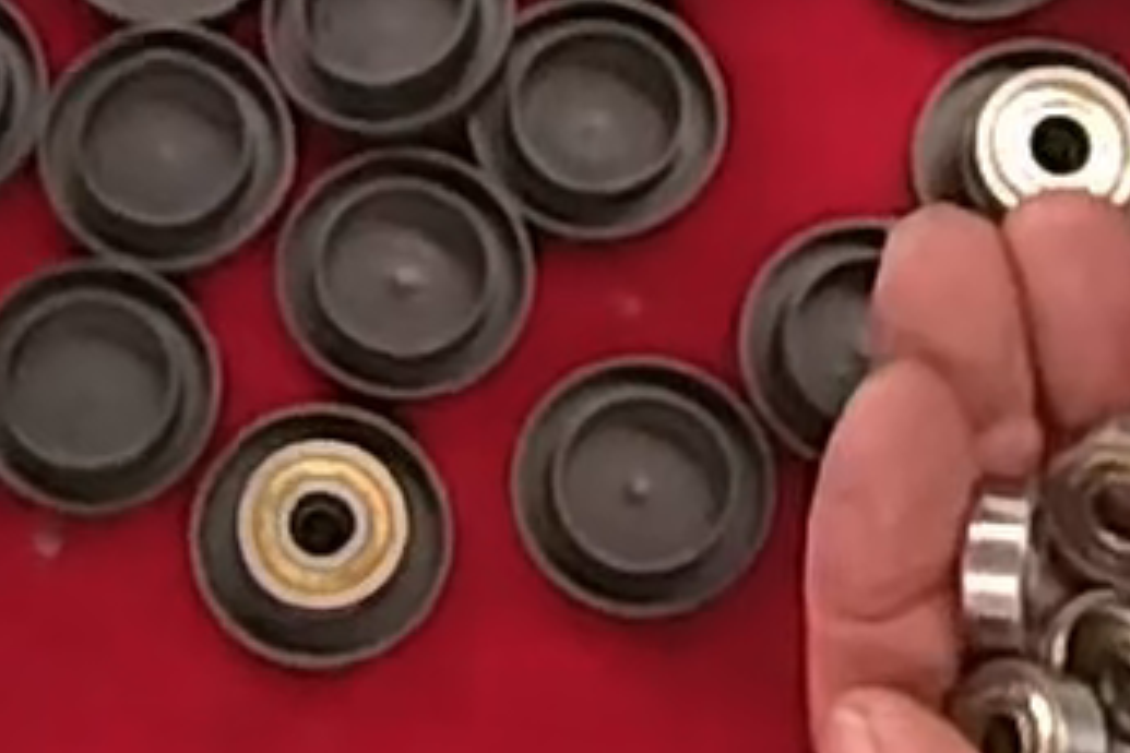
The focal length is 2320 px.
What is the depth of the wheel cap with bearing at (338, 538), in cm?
29.9
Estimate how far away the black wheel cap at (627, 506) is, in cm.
30.3
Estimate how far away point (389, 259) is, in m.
0.307
